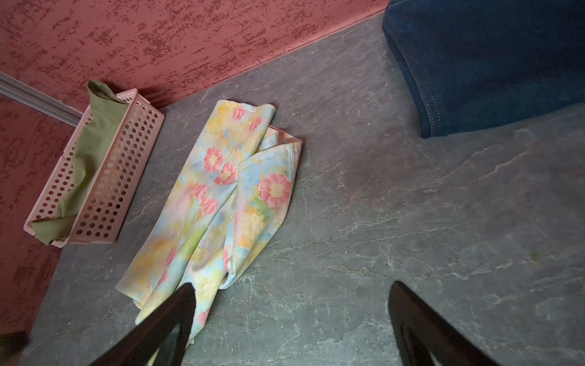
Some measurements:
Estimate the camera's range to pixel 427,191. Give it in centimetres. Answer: 23.4 centimetres
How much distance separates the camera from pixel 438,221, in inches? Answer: 8.7 inches
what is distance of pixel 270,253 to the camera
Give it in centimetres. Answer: 29.1 centimetres
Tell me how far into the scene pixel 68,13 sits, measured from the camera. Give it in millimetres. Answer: 384 millimetres
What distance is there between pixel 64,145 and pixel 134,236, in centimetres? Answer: 45.1 centimetres
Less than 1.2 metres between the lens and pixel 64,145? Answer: yes
